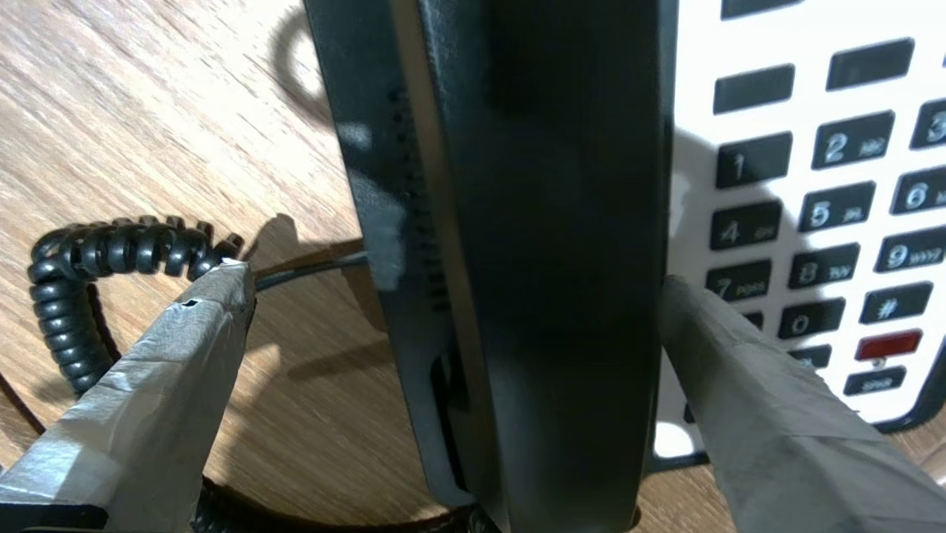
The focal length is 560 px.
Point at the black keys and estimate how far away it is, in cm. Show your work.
Location: (836, 221)
Opposite edges: (801, 214), (871, 200)
Size in the image = √((871 - 801)² + (214 - 200)²) = 71 px
Actual size ≈ 1.6 cm
Distance from the camera = focal length × actual size / size in the image = 560 × 1.6 / 71 = 12.6 cm
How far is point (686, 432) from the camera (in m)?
0.160
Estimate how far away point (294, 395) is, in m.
0.201
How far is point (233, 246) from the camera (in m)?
0.176
